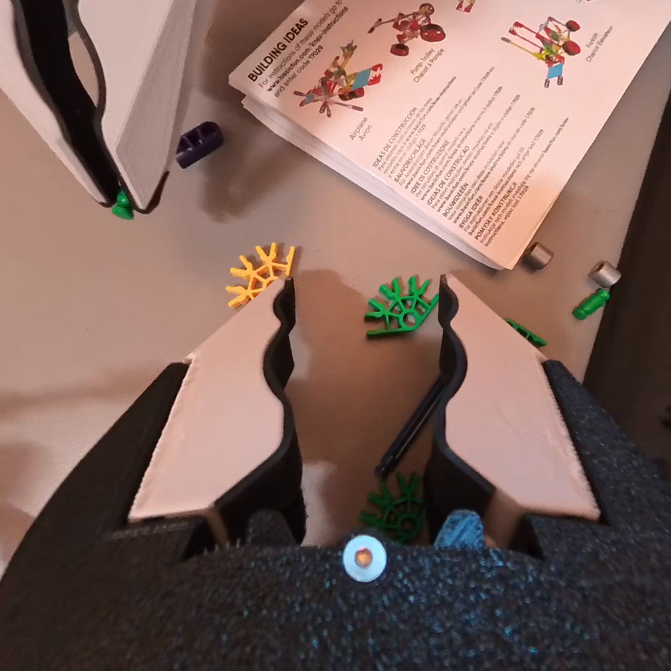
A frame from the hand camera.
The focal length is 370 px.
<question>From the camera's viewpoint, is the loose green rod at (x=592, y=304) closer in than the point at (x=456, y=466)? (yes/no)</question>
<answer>No</answer>
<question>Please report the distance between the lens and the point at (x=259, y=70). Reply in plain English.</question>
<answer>Seen from the camera, the point at (x=259, y=70) lies at a depth of 6.4 inches.</answer>
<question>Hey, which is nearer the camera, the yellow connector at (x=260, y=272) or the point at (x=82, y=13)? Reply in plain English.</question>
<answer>Of the yellow connector at (x=260, y=272) and the point at (x=82, y=13), the camera is closer to the point at (x=82, y=13).</answer>
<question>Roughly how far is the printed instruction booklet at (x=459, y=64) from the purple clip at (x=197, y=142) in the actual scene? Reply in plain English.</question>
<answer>Between the printed instruction booklet at (x=459, y=64) and the purple clip at (x=197, y=142), the distance is 4.8 inches.</answer>
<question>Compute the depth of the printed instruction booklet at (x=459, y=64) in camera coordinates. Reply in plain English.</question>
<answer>In this image, the depth of the printed instruction booklet at (x=459, y=64) is roughly 6.4 inches.</answer>
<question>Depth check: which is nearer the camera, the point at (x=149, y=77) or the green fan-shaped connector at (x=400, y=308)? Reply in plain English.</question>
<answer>Measured from the camera, the closer of the point at (x=149, y=77) and the green fan-shaped connector at (x=400, y=308) is the point at (x=149, y=77).</answer>
